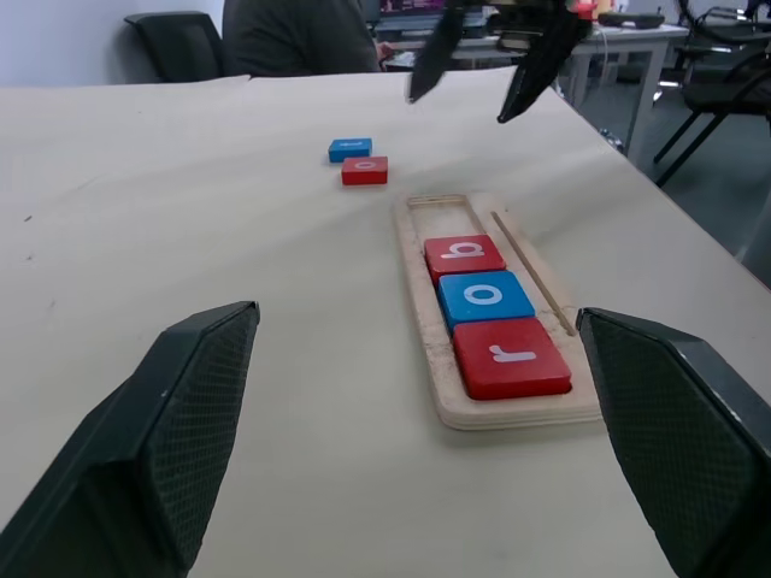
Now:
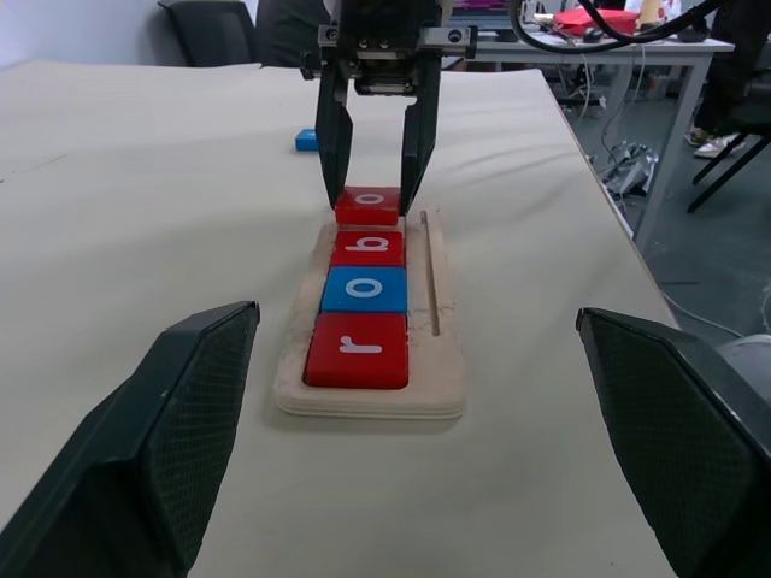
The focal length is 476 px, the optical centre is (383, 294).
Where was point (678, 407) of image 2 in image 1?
on the gripper
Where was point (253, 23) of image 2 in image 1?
[219, 35]
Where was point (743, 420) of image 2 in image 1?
on the gripper
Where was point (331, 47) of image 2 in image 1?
moved
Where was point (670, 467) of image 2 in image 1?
on the gripper
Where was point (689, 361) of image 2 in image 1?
on the gripper
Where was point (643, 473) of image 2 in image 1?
on the gripper
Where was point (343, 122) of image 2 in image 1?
moved
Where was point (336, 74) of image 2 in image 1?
moved
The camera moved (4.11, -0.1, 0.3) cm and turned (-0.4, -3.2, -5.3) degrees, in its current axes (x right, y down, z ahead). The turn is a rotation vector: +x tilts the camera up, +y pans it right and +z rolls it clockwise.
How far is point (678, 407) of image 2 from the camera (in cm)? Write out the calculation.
Same point in image 1: it moves with the camera, so can't triangulate
Depth by eye: about 6.9 cm
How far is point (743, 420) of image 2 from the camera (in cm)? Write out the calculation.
Same point in image 1: it moves with the camera, so can't triangulate
Depth by eye: about 6.0 cm
